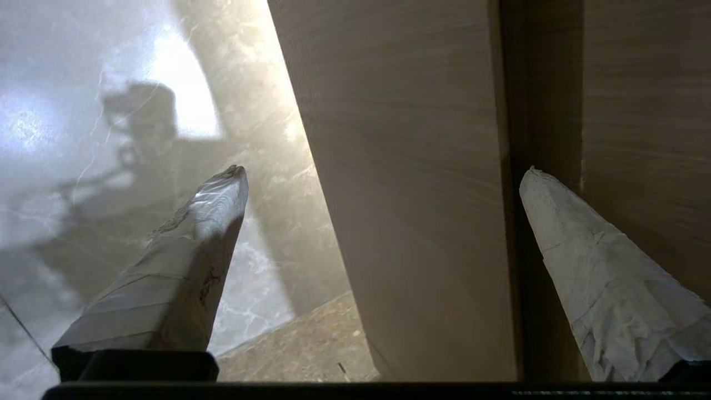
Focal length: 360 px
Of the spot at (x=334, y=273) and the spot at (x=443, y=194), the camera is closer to the spot at (x=443, y=194).
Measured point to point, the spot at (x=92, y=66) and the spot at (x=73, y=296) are fifteen inches apart.
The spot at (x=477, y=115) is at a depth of five inches.
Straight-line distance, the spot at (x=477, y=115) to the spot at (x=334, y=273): twenty-nine inches.
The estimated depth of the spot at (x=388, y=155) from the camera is eight inches.
